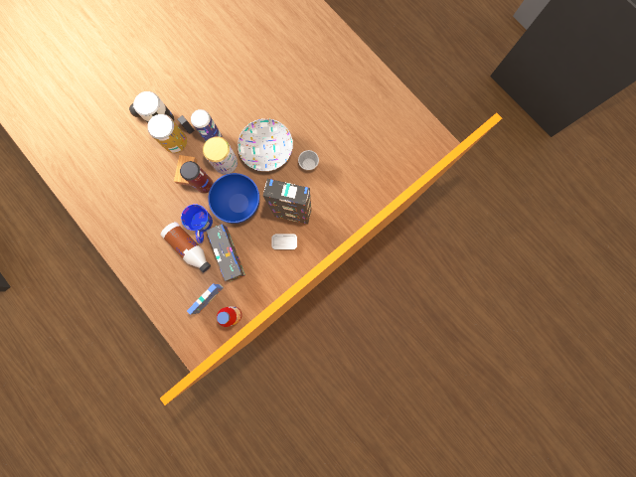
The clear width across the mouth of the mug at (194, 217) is 7 cm.
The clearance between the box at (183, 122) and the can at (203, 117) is 4 cm.
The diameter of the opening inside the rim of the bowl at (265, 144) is 16 cm.
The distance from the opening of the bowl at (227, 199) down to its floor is 6 cm.
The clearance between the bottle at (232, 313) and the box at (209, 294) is 5 cm.
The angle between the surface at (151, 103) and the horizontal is 1 deg.
